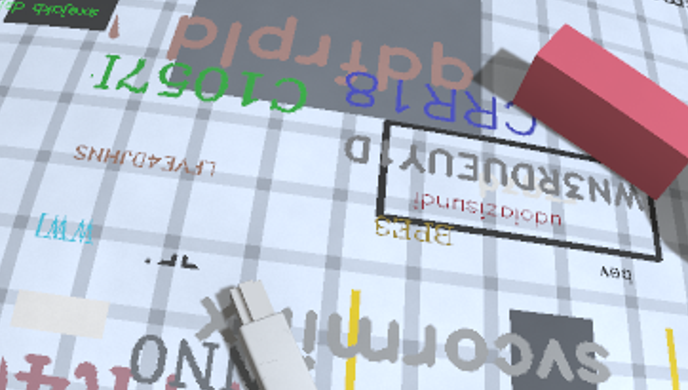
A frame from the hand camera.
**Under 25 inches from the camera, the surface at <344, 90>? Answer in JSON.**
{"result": true}

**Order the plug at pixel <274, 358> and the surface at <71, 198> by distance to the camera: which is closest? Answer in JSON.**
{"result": "plug at pixel <274, 358>"}

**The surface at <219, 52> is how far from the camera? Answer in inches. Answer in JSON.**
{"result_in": 13.1}

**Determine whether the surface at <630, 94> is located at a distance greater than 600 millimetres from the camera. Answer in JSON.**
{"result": false}

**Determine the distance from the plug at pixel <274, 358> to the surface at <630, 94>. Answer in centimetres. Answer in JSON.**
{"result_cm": 18.8}

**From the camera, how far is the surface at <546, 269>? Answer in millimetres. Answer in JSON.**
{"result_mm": 292}

